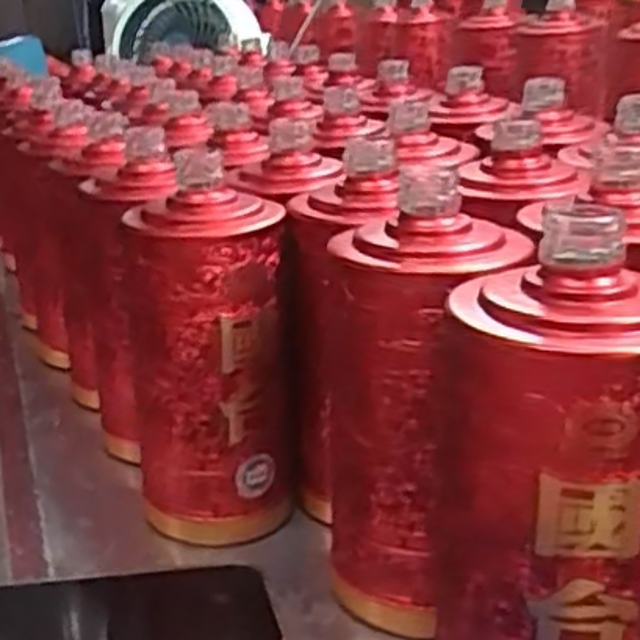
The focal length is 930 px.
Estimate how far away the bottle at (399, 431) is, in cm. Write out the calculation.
Edges: (453, 171), (339, 602)
Actual size ≈ 20.0 cm
Apparent size = √((453 − 339)² + (602 − 171)²) = 446 px
Depth = focal length × actual size / apparent size = 930 × 20.0 / 446 = 41.7 cm
